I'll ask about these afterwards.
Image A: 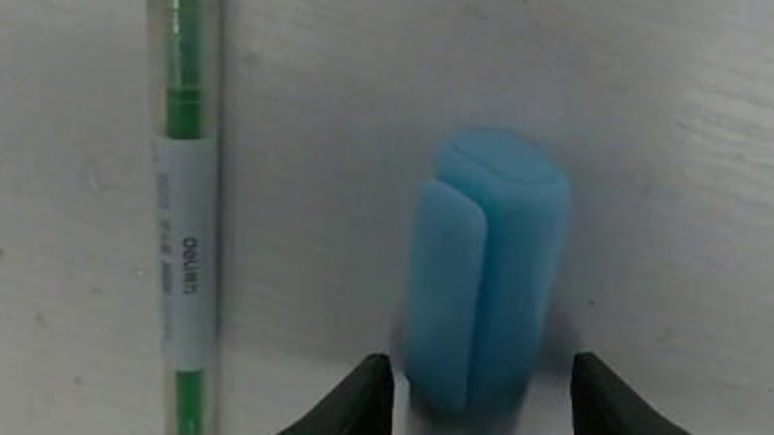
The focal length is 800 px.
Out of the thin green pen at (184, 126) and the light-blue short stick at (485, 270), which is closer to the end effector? light-blue short stick
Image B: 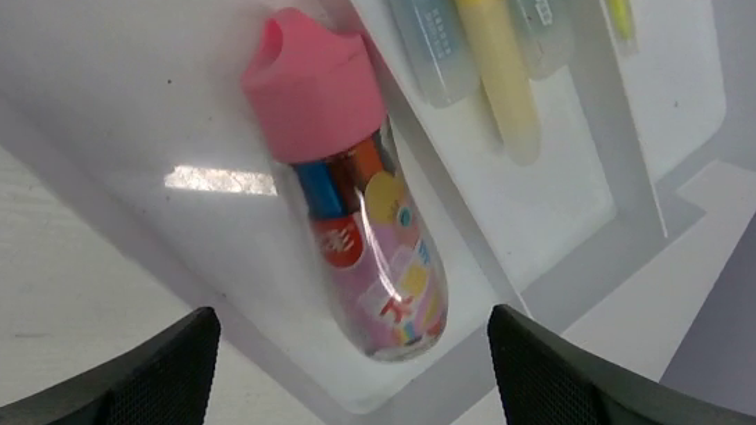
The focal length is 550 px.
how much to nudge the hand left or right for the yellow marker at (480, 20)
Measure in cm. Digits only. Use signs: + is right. +4.4
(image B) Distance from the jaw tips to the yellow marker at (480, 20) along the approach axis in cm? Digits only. 9.9
